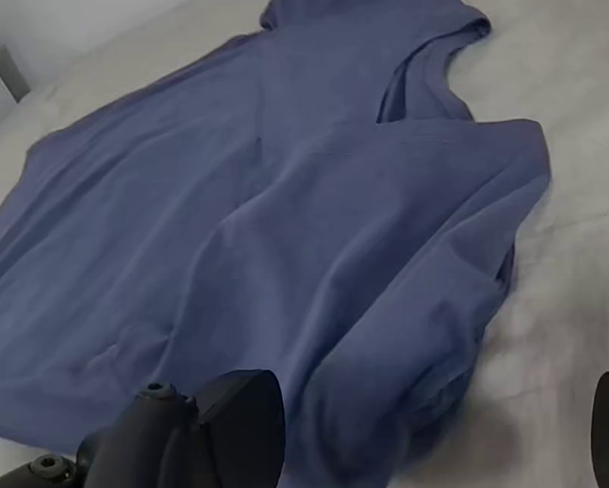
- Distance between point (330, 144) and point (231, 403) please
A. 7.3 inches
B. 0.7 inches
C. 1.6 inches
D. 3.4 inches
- A
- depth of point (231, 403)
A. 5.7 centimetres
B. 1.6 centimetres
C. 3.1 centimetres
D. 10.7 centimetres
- D
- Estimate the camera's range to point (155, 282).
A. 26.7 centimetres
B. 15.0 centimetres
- A
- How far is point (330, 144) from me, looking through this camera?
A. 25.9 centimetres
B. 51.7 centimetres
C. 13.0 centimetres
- A
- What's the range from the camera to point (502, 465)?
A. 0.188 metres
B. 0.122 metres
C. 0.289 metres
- B
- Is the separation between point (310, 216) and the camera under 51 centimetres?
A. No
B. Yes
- B
